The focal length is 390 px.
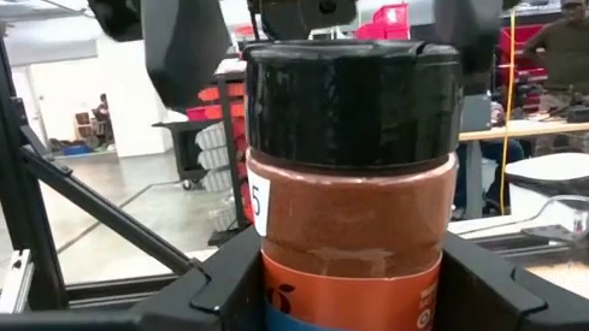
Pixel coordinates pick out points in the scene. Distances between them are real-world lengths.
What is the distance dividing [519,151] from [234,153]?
1.744 m

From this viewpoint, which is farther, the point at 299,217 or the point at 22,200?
the point at 22,200

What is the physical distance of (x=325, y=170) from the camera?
0.219 ft

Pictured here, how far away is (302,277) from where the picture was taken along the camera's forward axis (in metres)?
0.073

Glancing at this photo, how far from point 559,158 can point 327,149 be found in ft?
7.765

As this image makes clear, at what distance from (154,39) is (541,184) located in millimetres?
2053

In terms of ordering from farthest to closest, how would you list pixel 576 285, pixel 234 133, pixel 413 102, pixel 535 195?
1. pixel 234 133
2. pixel 535 195
3. pixel 576 285
4. pixel 413 102

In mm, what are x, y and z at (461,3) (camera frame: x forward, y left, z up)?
(75, -33, 32)

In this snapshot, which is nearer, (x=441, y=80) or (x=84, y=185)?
(x=441, y=80)

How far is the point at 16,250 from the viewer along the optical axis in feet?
1.618

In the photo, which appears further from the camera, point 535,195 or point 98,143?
point 98,143

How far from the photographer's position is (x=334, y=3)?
157 millimetres

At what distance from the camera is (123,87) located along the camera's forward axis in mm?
4850

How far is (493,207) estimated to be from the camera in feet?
7.748

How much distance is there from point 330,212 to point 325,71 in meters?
0.024

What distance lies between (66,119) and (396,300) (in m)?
5.594

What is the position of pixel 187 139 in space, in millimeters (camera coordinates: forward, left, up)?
(3616, 987, 244)

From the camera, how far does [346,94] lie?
62 millimetres

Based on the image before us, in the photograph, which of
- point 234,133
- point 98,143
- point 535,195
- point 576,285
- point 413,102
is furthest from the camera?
point 98,143

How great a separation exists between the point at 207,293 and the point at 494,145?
2567 millimetres

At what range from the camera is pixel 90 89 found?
4.842 m

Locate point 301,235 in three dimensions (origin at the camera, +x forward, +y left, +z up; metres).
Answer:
(0.071, -0.001, -0.013)

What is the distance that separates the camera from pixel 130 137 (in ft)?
16.314
